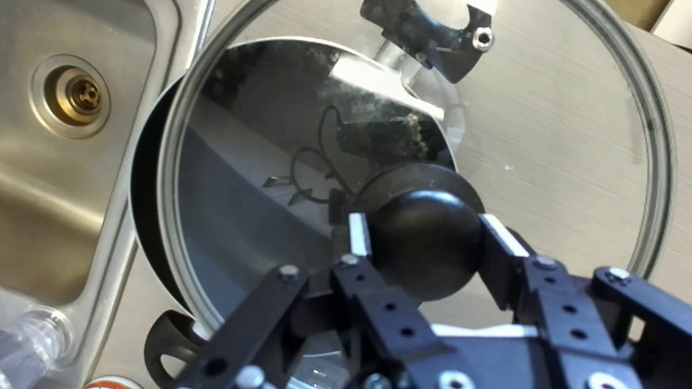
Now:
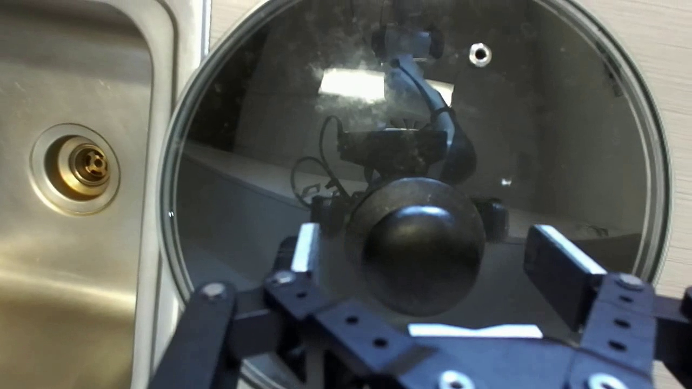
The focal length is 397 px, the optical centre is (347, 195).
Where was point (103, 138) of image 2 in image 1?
[101, 76]
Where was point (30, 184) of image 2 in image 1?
[28, 100]
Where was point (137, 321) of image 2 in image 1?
[100, 238]
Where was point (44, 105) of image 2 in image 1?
[54, 34]
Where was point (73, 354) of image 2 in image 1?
[39, 252]
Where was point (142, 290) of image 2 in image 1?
[110, 216]
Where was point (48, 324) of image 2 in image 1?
[21, 223]
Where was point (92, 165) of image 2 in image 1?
[86, 95]
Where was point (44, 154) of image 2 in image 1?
[45, 76]
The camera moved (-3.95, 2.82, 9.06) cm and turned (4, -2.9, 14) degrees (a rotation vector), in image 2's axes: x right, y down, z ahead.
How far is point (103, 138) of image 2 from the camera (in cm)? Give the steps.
In image 1: (101, 76)
Lens distortion: small
With the camera's turn undone = (101, 76) rotated by (-4, 2.9, -14) degrees = (114, 166)
Parallax in y = 166 - 138 = 28 px
Pixels from centre = 166 - 195 = -29 px
Depth = (focal length × move down - pixels from centre × move ahead) / parallax = (397 × 2.82 - (-29) × 9.06) / 28 = (1119.54 - (-262.74)) / 28 = 1382.28 / 28 = 49.4 cm
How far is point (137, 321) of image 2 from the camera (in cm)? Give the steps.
In image 1: (100, 238)
Lens distortion: small
With the camera's turn undone = (100, 238) rotated by (-4, 2.9, -14) degrees = (144, 320)
Parallax in x = 144 - 137 = 7 px, too small to triangulate
Estimated depth ≈ 34.6 cm
